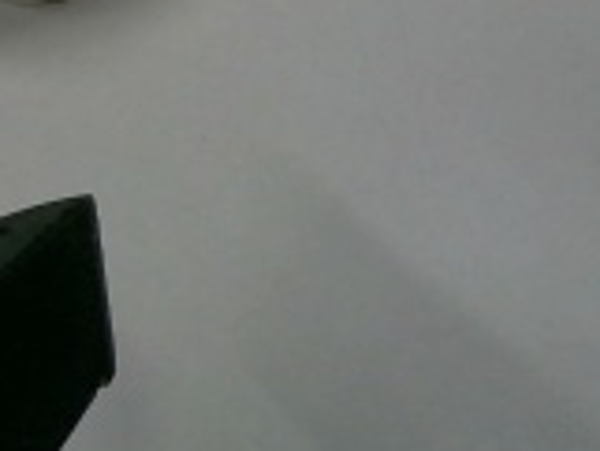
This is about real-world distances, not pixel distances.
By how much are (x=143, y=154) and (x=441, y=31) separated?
5.7 cm

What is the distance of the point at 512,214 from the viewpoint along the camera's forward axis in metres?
0.122

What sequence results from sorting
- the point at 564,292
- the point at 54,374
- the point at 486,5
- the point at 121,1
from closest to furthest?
1. the point at 54,374
2. the point at 564,292
3. the point at 486,5
4. the point at 121,1

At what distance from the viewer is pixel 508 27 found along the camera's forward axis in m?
0.138

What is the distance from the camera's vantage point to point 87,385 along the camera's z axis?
90 mm

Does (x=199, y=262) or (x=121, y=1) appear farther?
(x=121, y=1)

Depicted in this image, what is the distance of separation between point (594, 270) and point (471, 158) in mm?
27

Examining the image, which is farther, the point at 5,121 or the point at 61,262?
the point at 5,121

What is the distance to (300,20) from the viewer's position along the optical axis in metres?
0.151

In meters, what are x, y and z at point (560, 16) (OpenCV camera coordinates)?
(0.046, -0.037, 0.137)

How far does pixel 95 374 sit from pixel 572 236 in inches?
2.73

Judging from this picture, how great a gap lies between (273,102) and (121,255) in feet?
0.119

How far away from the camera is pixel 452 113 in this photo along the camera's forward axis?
133 mm

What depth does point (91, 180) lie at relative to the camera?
146mm

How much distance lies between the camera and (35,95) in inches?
6.25

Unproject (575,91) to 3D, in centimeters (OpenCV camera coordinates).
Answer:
(4.6, -2.2, 12.9)

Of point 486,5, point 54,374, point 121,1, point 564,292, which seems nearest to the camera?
point 54,374

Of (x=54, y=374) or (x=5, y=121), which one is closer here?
(x=54, y=374)

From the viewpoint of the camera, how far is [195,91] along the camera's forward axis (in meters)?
0.150

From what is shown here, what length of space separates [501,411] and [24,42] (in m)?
0.116

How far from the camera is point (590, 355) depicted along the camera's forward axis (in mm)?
110

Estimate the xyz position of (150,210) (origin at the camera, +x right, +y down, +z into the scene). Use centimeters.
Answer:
(-2.4, -0.3, 14.0)
